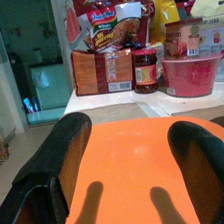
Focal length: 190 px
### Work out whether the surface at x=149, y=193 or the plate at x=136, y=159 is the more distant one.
The plate at x=136, y=159 is further.

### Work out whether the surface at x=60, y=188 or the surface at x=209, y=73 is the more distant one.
The surface at x=209, y=73 is further.

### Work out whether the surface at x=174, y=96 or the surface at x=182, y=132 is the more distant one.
The surface at x=174, y=96 is further.

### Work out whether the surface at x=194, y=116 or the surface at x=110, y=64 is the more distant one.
The surface at x=110, y=64 is further.

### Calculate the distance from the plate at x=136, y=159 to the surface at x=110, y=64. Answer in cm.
33.5 cm

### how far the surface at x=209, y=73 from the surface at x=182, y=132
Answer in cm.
Looks like 35.2 cm.

